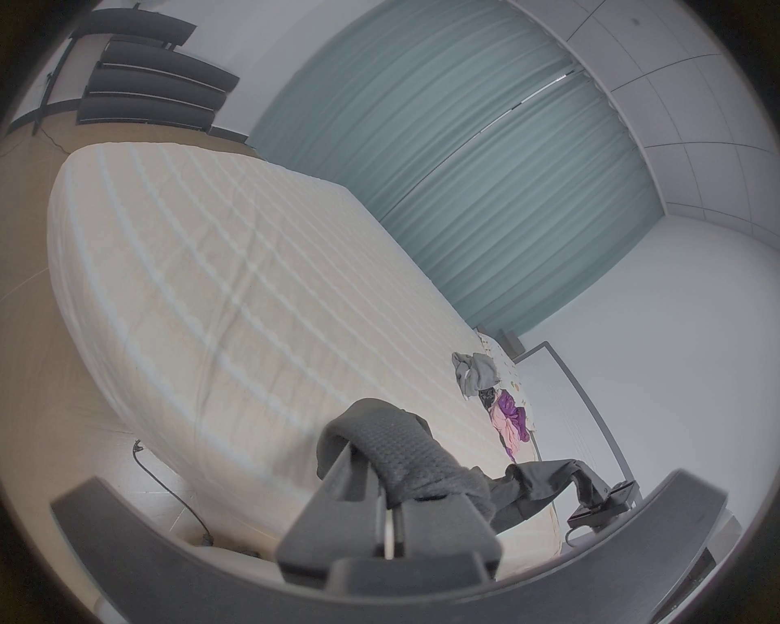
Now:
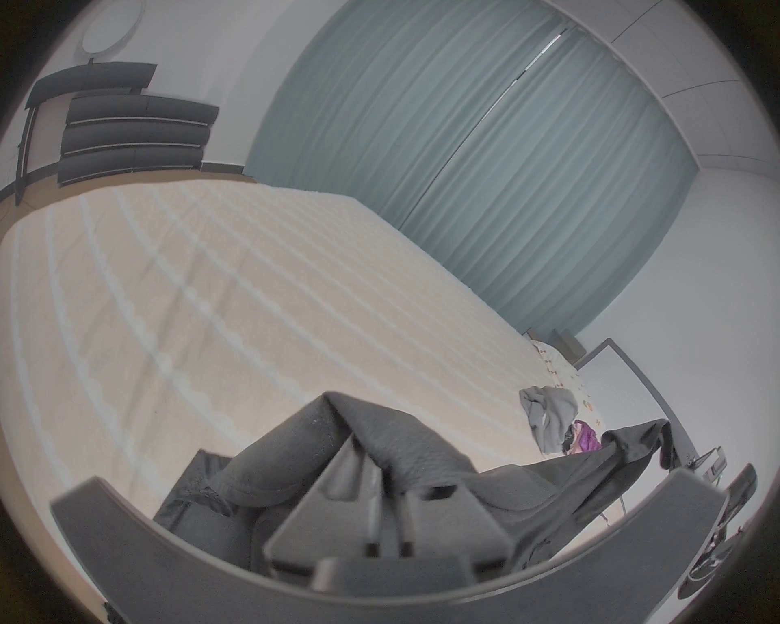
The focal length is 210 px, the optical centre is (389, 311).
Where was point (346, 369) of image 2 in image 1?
[341, 295]
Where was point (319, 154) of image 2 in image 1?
[321, 141]
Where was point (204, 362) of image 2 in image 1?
[274, 271]
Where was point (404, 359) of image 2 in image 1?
[373, 302]
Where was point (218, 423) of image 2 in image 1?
[283, 298]
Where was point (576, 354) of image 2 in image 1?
[516, 351]
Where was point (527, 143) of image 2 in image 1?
[503, 167]
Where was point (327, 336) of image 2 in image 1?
[331, 277]
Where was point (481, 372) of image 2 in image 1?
[424, 330]
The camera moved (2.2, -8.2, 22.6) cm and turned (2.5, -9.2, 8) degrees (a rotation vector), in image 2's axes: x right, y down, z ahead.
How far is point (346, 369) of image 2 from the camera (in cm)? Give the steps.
Same point in image 1: (341, 295)
Lens distortion: small
Corrected for the turn = (341, 295) rotated by (-2.5, 9.2, -8) degrees = (374, 309)
Shift in y = 309 - 369 = -60 px
Pixels from centre = 309 - 311 = -2 px
Depth = (focal length × move down - pixels from centre × move ahead) / shift = (210 × (-8.2) - (-2) × 22.6) / (-60) = (-1722 - (-45.2)) / (-60) = -1676.8 / (-60) = 27.9 cm
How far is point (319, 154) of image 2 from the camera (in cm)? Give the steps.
Same point in image 1: (321, 141)
Lens distortion: too large to triangulate
Depth ≈ 135.8 cm
